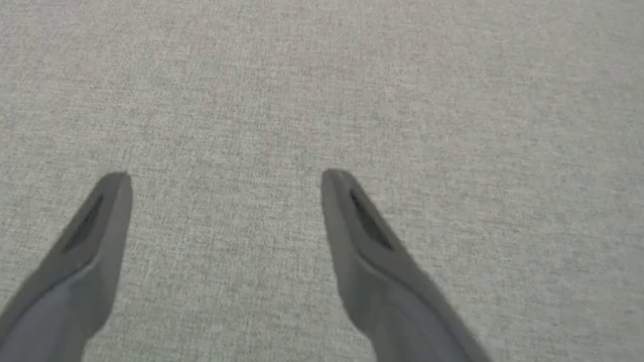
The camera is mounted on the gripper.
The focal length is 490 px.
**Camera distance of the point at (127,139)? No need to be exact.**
roughly 7 inches

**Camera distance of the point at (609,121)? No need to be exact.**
roughly 9 inches

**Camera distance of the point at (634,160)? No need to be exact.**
roughly 9 inches

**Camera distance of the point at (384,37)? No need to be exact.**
roughly 10 inches

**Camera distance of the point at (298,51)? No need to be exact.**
roughly 9 inches

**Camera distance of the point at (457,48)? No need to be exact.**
roughly 10 inches

